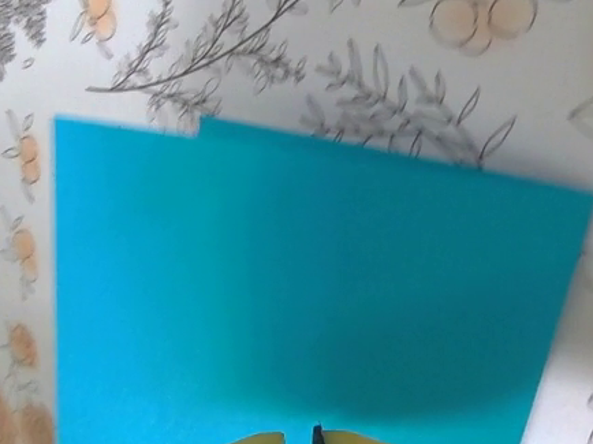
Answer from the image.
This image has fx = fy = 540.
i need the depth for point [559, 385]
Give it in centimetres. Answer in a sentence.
The distance between the camera and point [559, 385] comes out to 10 centimeters.
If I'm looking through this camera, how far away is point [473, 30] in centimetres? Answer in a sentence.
Seen from the camera, point [473, 30] lies at a depth of 10 centimeters.
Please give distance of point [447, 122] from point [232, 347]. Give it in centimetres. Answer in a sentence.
The distance separating point [447, 122] and point [232, 347] is roughly 6 centimeters.
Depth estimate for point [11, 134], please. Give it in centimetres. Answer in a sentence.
From the viewpoint of this photo, point [11, 134] is 19 centimeters away.
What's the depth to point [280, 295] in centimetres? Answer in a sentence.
Point [280, 295] has a depth from the camera of 11 centimeters.
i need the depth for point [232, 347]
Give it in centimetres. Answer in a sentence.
Point [232, 347] appears at a camera distance of 11 centimeters.
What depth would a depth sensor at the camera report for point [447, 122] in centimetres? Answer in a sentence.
The z-distance from the camera to point [447, 122] is 11 centimeters.
